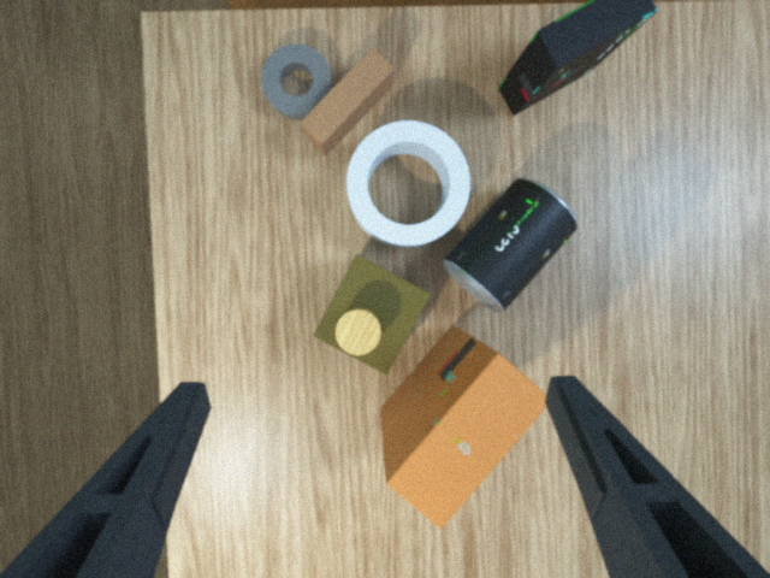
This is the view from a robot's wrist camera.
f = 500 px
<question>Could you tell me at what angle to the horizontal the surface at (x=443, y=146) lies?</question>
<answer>1°</answer>
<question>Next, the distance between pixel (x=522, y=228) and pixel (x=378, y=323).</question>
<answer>0.151 m</answer>
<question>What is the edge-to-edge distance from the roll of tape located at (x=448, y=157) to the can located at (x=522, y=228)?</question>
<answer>0.015 m</answer>
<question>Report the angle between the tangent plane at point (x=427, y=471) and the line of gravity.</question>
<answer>90°</answer>
